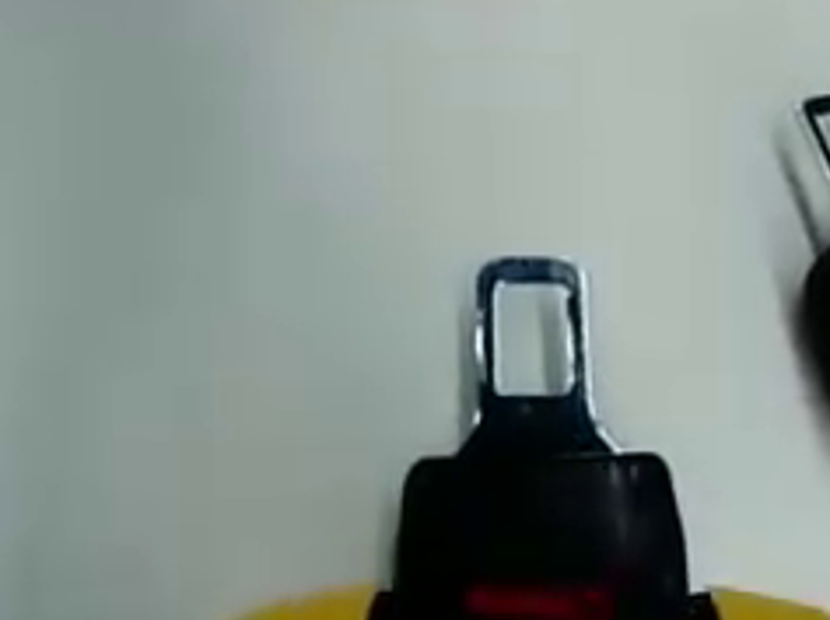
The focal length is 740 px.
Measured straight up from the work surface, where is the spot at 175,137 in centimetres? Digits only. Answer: 0.0
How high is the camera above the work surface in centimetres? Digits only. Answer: 14.7
